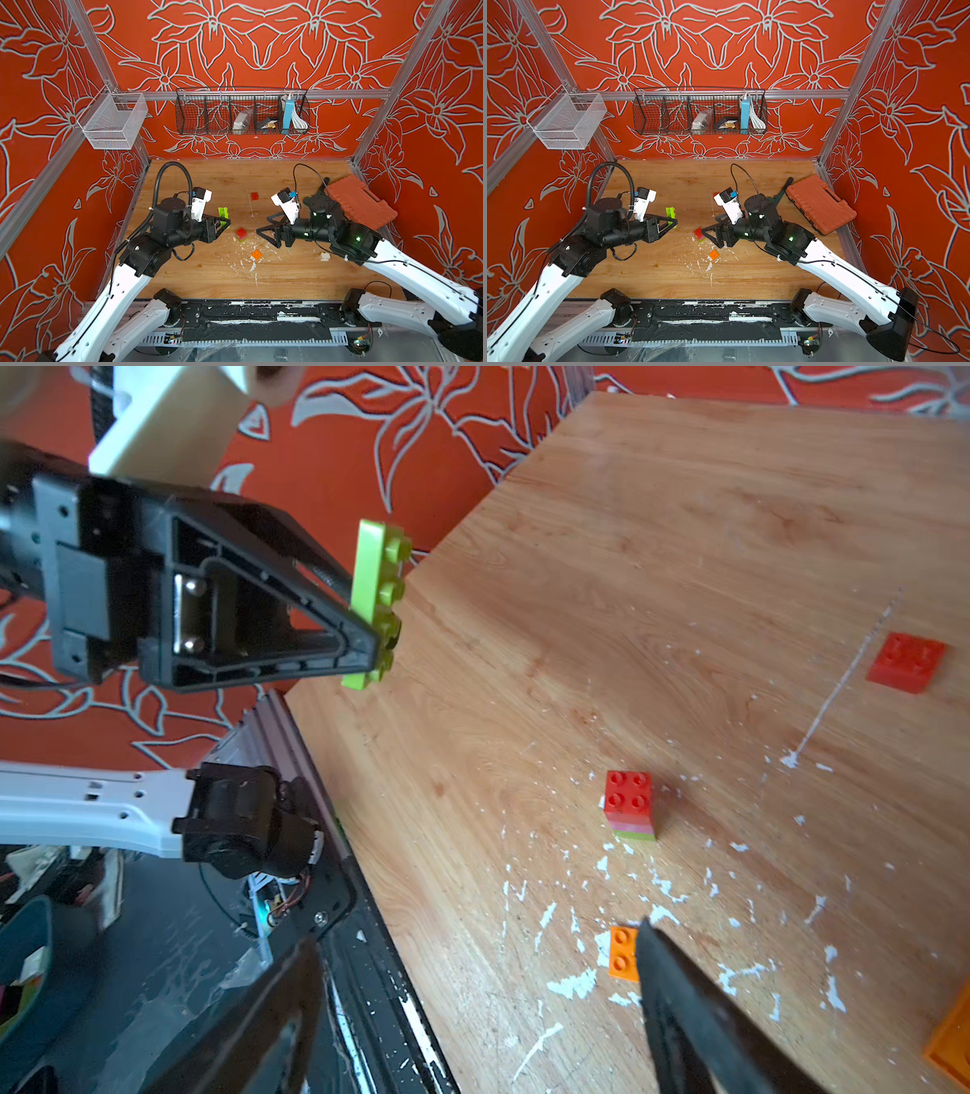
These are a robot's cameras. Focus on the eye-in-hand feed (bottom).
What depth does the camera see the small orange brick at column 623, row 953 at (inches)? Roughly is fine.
approximately 12 inches

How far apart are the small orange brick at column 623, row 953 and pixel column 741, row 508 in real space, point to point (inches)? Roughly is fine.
approximately 18 inches

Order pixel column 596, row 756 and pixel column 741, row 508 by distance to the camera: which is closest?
pixel column 596, row 756

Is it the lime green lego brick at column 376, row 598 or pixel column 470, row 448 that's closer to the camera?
the lime green lego brick at column 376, row 598

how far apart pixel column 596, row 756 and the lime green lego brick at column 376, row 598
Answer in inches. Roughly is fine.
approximately 11 inches

